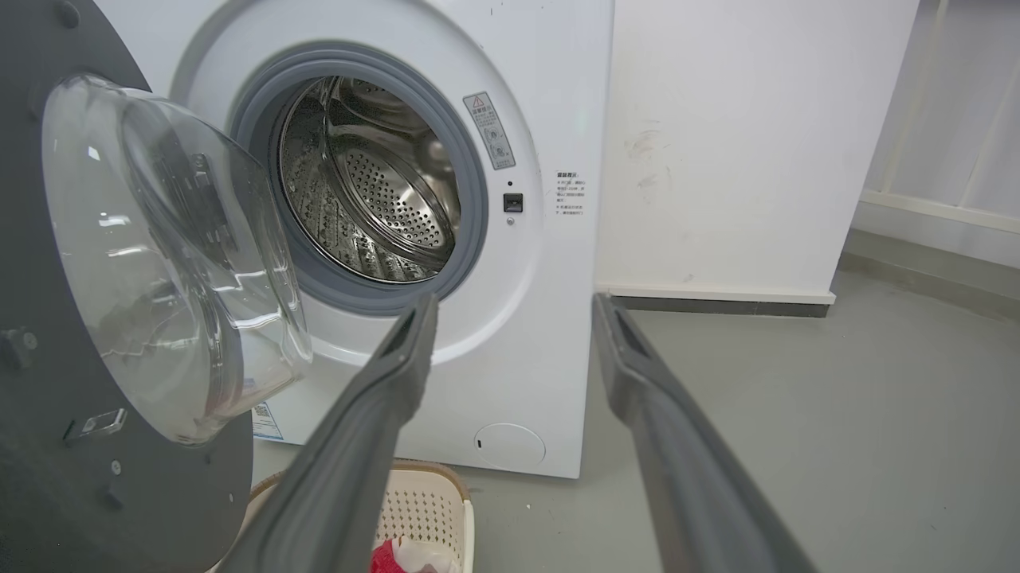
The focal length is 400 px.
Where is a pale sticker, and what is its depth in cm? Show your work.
Location: (480, 104)
Edge pixels: (474, 94), (507, 167)
Size in pixels = √((507 - 474)² + (167 - 94)²) = 80 px
Actual size ≈ 8.2 cm
Distance = focal length × actual size / size in pixels = 400 × 8.2 / 80 = 41.0 cm
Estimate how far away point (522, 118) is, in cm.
40.7
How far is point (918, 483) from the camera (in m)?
0.622
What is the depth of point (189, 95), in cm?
46.7
